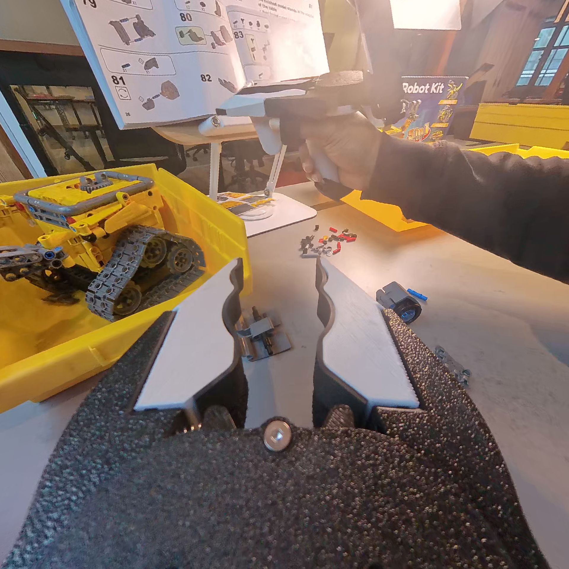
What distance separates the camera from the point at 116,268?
0.773 ft

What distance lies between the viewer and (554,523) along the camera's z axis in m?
0.141

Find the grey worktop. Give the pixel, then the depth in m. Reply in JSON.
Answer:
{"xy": [461, 338], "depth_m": 0.247}

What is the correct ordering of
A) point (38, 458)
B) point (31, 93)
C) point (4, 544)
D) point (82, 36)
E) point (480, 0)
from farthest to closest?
point (31, 93), point (480, 0), point (82, 36), point (38, 458), point (4, 544)

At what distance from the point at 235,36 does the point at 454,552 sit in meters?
0.477

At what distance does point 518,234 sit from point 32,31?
2482mm

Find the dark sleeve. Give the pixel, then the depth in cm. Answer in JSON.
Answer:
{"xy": [477, 200], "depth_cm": 25.0}

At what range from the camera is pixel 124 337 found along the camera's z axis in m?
0.189

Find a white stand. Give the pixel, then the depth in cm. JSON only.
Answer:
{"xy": [277, 212], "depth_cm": 48.6}

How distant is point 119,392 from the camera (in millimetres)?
64

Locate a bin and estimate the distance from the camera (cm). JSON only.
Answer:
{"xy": [197, 212], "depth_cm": 29.7}

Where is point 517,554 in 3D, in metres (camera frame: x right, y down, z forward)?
(0.039, 0.046, 0.040)

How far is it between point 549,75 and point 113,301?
613.7 cm

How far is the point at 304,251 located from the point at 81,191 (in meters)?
0.267

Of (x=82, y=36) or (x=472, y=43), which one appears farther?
(x=472, y=43)

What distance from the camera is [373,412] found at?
0.063 meters

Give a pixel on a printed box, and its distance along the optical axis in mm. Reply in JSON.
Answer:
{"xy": [431, 108], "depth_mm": 588}

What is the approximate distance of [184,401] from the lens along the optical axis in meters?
0.062

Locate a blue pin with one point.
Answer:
[417, 294]

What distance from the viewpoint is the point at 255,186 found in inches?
98.61

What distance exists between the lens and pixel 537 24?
354.3cm

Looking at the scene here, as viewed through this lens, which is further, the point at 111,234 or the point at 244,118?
the point at 244,118

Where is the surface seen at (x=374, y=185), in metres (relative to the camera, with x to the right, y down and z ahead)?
(0.104, -0.115, 0.275)
